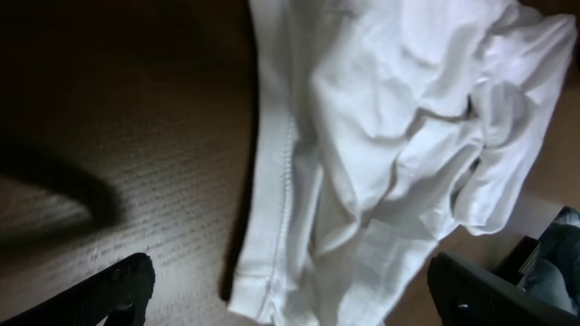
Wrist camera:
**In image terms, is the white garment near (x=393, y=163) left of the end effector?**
no

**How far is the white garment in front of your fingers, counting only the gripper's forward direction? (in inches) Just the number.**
3.5

